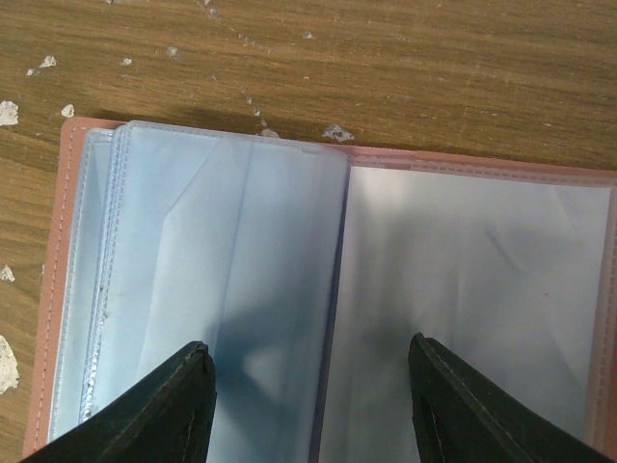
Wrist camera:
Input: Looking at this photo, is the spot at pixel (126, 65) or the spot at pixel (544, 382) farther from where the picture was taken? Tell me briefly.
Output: The spot at pixel (126, 65), I'd say.
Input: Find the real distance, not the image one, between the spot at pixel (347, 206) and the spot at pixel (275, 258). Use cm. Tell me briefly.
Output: Just about 2.4 cm.
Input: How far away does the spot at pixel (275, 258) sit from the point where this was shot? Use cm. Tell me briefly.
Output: Depth: 9.2 cm.
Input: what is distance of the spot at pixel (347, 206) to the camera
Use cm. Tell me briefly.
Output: I'd say 10.1 cm.
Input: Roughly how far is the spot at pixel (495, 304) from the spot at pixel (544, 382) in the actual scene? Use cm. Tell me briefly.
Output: Approximately 2.3 cm.
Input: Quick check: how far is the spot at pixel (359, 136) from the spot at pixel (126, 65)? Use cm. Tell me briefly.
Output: approx 7.6 cm
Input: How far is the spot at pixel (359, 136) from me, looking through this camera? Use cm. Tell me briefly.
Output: It's about 10.3 cm away.
